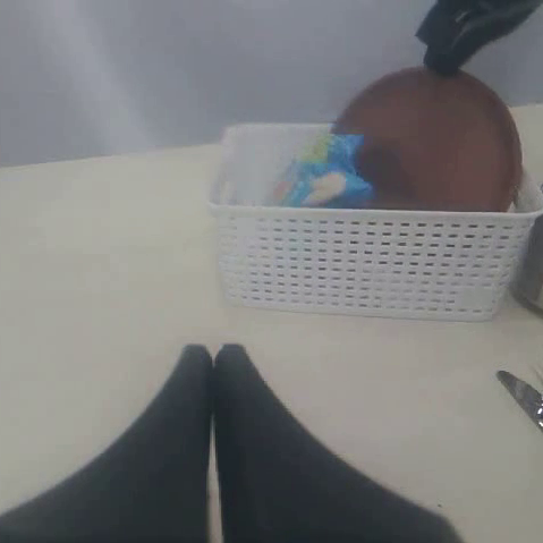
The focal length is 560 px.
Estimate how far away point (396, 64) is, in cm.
81.1
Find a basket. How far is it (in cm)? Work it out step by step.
Position in the image: (385, 263)
Endpoints: (212, 210), (528, 234)
Apparent span = sqrt((528 - 212)^2 + (234 - 210)^2) = 317 px
Physical span ≈ 18.6 cm
Distance from the camera = focal length * physical span / apparent span = 560 * 18.6 / 317 = 32.9 cm
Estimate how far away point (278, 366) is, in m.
0.366
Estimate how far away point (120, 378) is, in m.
0.367
